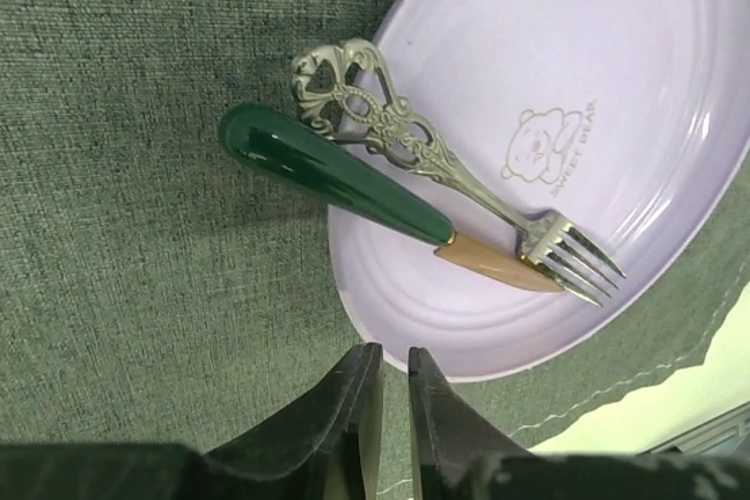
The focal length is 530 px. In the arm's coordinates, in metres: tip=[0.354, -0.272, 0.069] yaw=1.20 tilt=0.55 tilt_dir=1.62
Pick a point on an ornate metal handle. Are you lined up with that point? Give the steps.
Ornate metal handle: pixel (387, 119)
Going straight down, the gripper lands at: (348, 290)
Error right in the picture ≈ 0.010 m
Error up in the picture ≈ 0.057 m
Picture right, in the arm's axes = (cos(yaw), sin(yaw)) = (cos(1.20), sin(1.20)) = (0.362, 0.932)
Picture up, in the arm's axes = (-sin(yaw), cos(yaw)) = (-0.932, 0.362)
Move = error right × picture right + error up × picture up = 0.010 × (0.362, 0.932) + 0.057 × (-0.932, 0.362) = (-0.050, 0.030) m
New position = tip + move = (0.354, -0.272) + (-0.050, 0.030) = (0.304, -0.242) m
Distance to move = √((-0.050)² + 0.030²) = 0.058 m
Lined up (within 0.02 m)? 0.058 ≥ 0.02, so no
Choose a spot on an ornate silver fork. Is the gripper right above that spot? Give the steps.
Ornate silver fork: pixel (557, 248)
Going straight down, the gripper lands at: (348, 290)
Error right in the picture ≈ 0.103 m
Error up in the picture ≈ -0.025 m (measured parallel to the ground, though from here the point appears above the landing spot)
Picture right, in the arm's axes = (cos(yaw), sin(yaw)) = (cos(1.20), sin(1.20)) = (0.362, 0.932)
Picture up, in the arm's axes = (-sin(yaw), cos(yaw)) = (-0.932, 0.362)
Move = error right × picture right + error up × picture up = 0.103 × (0.362, 0.932) + (-0.025) × (-0.932, 0.362) = (0.061, 0.087) m
New position = tip + move = (0.354, -0.272) + (0.061, 0.087) = (0.415, -0.185) m
Distance to move = √(0.061² + 0.087²) = 0.106 m
Lined up (within 0.02 m)? 0.106 ≥ 0.02, so no
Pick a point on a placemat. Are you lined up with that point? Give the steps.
Placemat: pixel (156, 300)
Going straight down, the gripper lands at: (348, 290)
Error right in the picture ≈ -0.056 m
Error up in the picture ≈ 0.000 m
Picture right, in the arm's axes = (cos(yaw), sin(yaw)) = (cos(1.20), sin(1.20)) = (0.362, 0.932)
Picture up, in the arm's axes = (-sin(yaw), cos(yaw)) = (-0.932, 0.362)
Move = error right × picture right + error up × picture up = -0.056 × (0.362, 0.932) + 0.000 × (-0.932, 0.362) = (-0.020, -0.052) m
New position = tip + move = (0.354, -0.272) + (-0.020, -0.052) = (0.334, -0.324) m
Distance to move = √((-0.020)² + (-0.052)²) = 0.056 m
Lined up (within 0.02 m)? 0.056 ≥ 0.02, so no
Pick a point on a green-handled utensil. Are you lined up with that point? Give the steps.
Green-handled utensil: pixel (264, 140)
Going straight down, the gripper lands at: (348, 290)
Error right in the picture ≈ -0.023 m
Error up in the picture ≈ 0.063 m
Picture right, in the arm's axes = (cos(yaw), sin(yaw)) = (cos(1.20), sin(1.20)) = (0.362, 0.932)
Picture up, in the arm's axes = (-sin(yaw), cos(yaw)) = (-0.932, 0.362)
Move = error right × picture right + error up × picture up = -0.023 × (0.362, 0.932) + 0.063 × (-0.932, 0.362) = (-0.067, 0.001) m
New position = tip + move = (0.354, -0.272) + (-0.067, 0.001) = (0.287, -0.271) m
Distance to move = √((-0.067)² + 0.001²) = 0.067 m
Lined up (within 0.02 m)? 0.067 ≥ 0.02, so no
